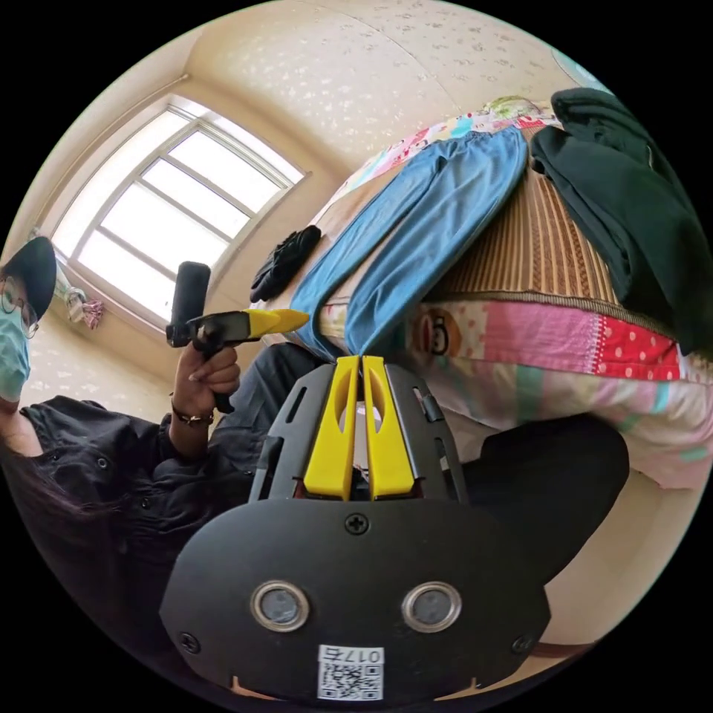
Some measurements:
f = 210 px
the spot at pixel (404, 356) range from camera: 24.1 cm
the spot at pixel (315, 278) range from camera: 43.5 cm
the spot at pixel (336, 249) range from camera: 44.1 cm
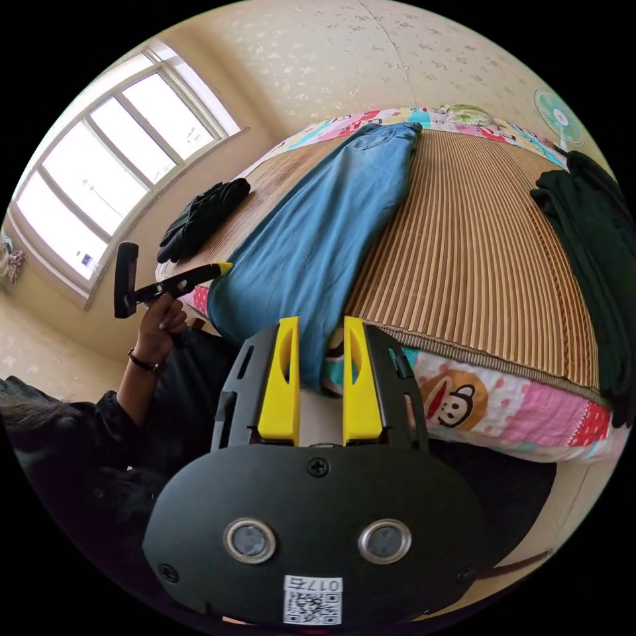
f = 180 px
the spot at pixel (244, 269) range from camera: 24.3 cm
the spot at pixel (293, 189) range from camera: 31.2 cm
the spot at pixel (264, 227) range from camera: 28.3 cm
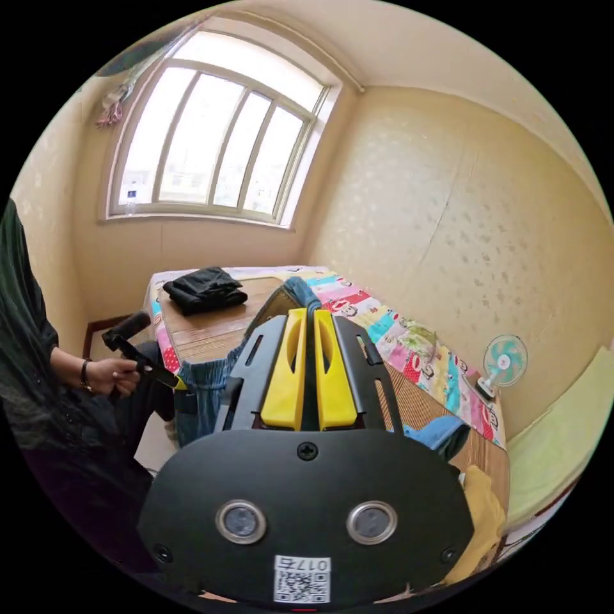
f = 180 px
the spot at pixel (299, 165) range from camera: 132.4 cm
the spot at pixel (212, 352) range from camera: 49.9 cm
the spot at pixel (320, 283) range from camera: 128.1 cm
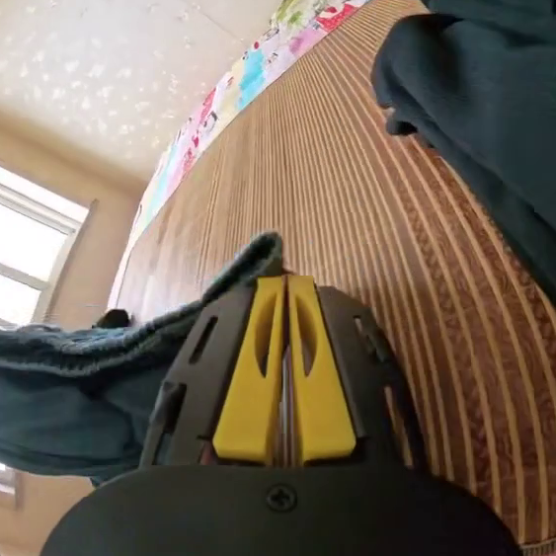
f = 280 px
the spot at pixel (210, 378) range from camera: 7.3 cm
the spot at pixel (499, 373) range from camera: 9.6 cm
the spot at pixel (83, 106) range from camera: 103.6 cm
